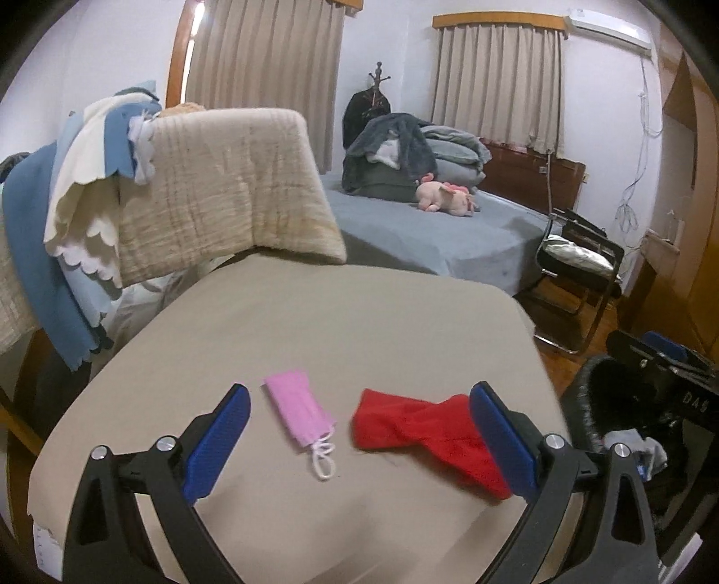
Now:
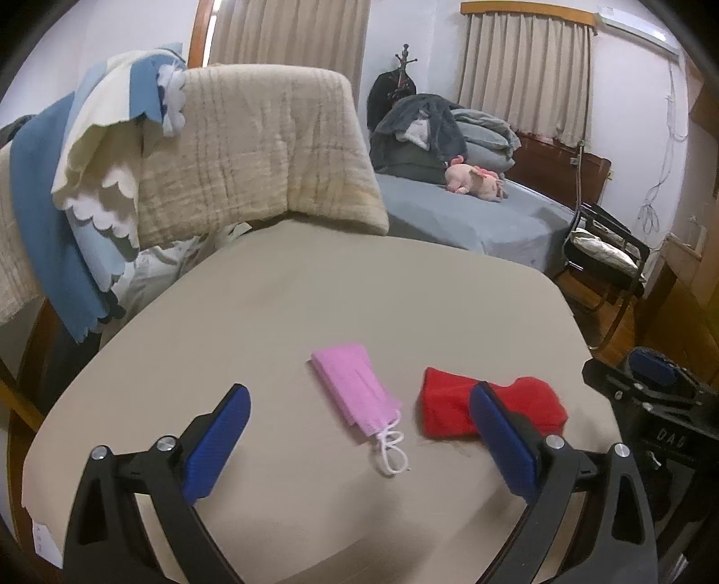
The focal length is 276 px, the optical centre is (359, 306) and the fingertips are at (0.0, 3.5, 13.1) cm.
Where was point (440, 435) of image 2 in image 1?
[369, 447]
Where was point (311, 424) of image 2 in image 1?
[261, 437]
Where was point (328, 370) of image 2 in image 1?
[275, 393]
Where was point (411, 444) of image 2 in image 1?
[343, 454]
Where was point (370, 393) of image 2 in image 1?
[306, 412]
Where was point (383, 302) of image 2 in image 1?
[332, 330]
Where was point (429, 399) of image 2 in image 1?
[363, 416]
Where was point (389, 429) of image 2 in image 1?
[322, 441]
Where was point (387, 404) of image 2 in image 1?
[321, 421]
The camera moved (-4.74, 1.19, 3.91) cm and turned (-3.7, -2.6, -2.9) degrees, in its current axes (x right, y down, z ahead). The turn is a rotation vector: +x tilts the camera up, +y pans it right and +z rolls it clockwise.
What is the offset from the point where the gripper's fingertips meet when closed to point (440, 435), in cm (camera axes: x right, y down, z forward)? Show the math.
Match in image 1: (369, 447)
Lens distortion: too large to triangulate
Depth by eye ≈ 18.1 cm
Right of the camera ≈ 6.0 cm
Down from the camera ≈ 9.5 cm
Offset = (right, down, depth) − fingertips = (6.0, 9.5, 18.1) − (0.0, 3.5, 13.1) = (6.0, 6.0, 5.0) cm
Between the fingers? no
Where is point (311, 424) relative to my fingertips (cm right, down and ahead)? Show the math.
Match in image 1: (261, 437)
Lens distortion: too large to triangulate
Depth by eye ≈ 18.9 cm
Right of the camera ≈ -3.6 cm
Down from the camera ≈ 8.8 cm
Offset = (right, down, depth) − fingertips = (-3.6, 8.8, 18.9) − (0.0, 3.5, 13.1) = (-3.6, 5.3, 5.8) cm
Between the fingers? no
